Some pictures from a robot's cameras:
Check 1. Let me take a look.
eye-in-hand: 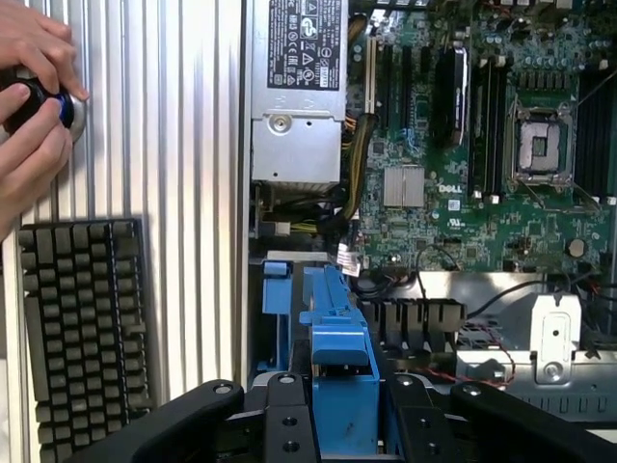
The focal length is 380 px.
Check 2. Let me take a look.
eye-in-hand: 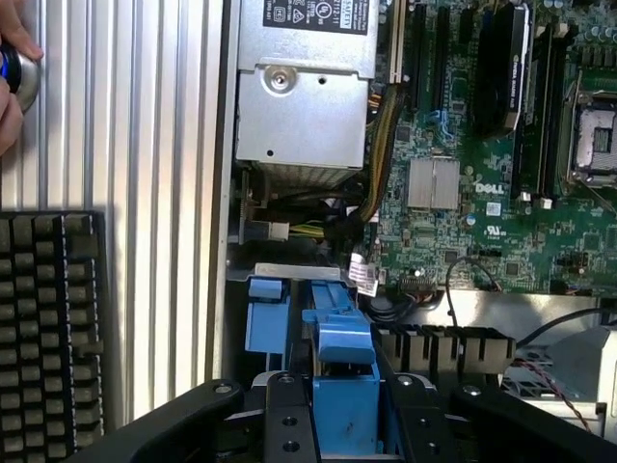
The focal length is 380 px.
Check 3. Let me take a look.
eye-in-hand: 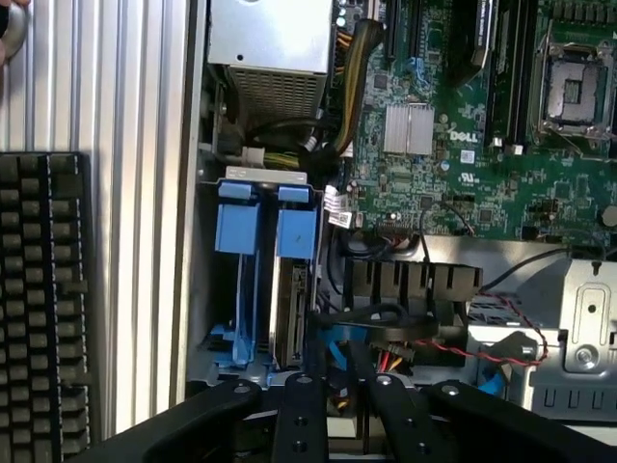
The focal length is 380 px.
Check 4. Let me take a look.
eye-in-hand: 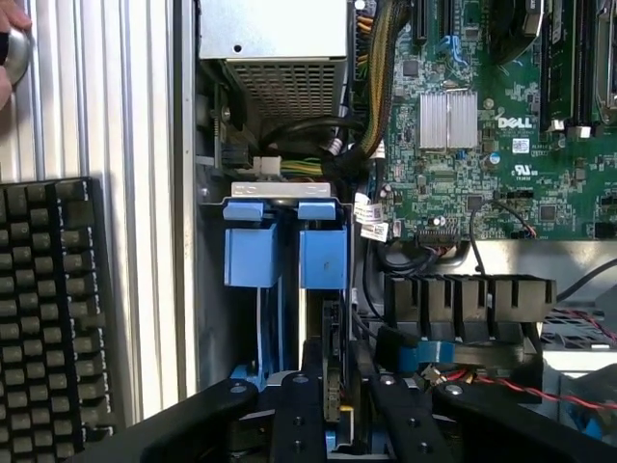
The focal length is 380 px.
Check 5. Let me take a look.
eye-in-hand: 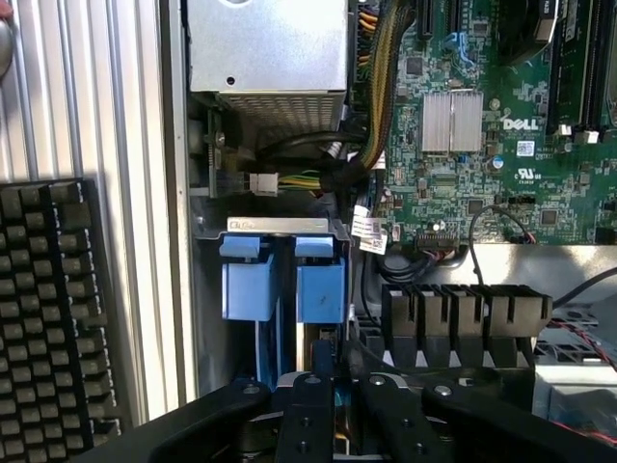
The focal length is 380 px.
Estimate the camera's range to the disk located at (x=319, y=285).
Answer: Roughly 6.7 inches from the viewpoint.
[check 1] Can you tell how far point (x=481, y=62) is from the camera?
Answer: It's 15.6 inches away.
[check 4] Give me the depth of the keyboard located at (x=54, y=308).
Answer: I'd say 12.0 inches.
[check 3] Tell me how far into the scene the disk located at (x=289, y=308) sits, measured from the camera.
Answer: Maybe 8.7 inches.
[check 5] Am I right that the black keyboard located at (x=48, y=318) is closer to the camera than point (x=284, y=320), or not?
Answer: No
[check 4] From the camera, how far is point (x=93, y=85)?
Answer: It's roughly 13.1 inches from the lens.
